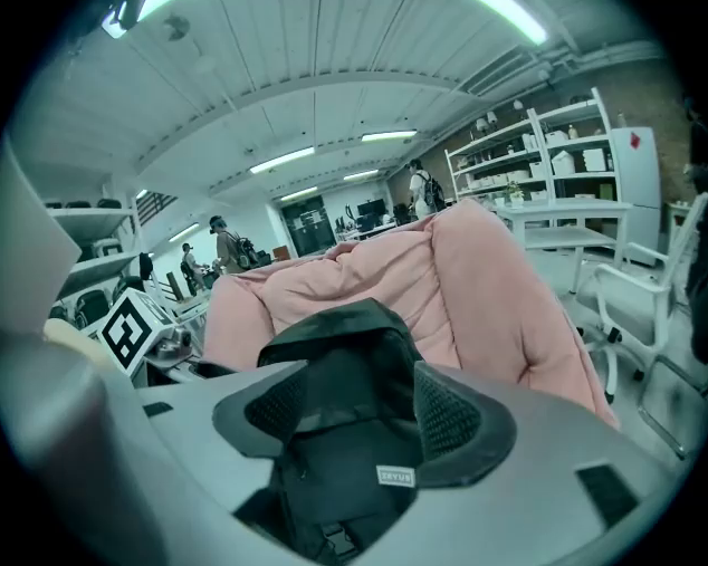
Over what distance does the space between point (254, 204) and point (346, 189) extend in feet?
9.165

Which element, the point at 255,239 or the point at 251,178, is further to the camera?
the point at 255,239

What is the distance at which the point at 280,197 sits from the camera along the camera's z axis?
435.6cm

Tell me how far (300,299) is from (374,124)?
428.8cm

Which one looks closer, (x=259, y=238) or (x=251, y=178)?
(x=251, y=178)

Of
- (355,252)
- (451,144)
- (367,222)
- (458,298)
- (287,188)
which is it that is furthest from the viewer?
(287,188)

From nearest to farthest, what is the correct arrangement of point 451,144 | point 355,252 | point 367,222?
point 355,252
point 367,222
point 451,144

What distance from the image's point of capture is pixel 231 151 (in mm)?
2138

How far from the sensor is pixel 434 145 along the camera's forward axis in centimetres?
358.9

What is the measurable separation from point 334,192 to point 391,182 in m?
2.033

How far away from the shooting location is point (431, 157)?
152.68 inches

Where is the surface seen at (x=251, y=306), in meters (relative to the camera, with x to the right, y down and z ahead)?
(-0.221, 0.051, 0.332)

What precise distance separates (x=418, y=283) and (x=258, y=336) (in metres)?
0.334

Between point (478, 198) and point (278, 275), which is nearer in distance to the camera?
point (278, 275)

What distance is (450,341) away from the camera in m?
0.290

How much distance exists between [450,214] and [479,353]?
0.271 meters

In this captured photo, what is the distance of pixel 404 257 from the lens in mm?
316

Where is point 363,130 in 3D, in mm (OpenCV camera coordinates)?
(205, -3380, 2967)

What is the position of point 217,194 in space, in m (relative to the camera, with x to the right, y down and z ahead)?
(-3.183, -2.045, 3.029)

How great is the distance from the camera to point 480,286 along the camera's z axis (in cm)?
24.5

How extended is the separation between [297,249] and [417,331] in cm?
504.5

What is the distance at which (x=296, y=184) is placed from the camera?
4.427 m

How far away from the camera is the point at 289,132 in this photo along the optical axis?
2.337 meters
